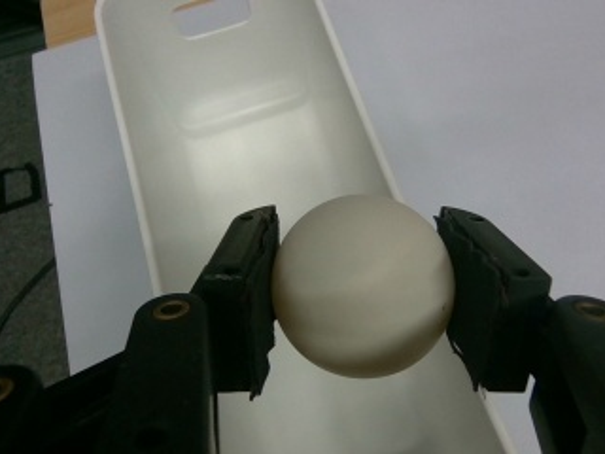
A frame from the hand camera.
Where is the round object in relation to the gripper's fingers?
The round object is between the two black fingers of the gripper.
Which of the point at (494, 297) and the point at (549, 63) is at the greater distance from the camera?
the point at (549, 63)
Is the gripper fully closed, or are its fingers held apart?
Its fingers are held apart.
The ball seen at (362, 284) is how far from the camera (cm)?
about 8.7 cm
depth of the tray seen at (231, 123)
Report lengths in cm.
about 26.6 cm
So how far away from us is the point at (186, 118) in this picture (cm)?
about 26.3 cm
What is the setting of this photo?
The scene is indoors, at a wooden tabletop largely covered with a white sheet, with a dark grey floor visible at the left.
